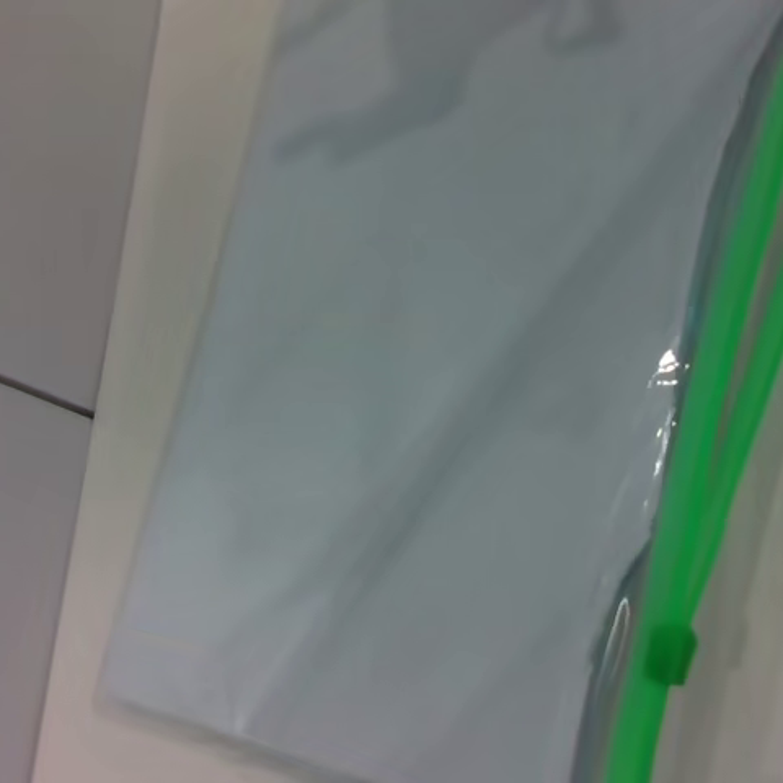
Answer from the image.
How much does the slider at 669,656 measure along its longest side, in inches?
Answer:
0.6
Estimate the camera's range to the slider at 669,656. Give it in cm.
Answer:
25.4
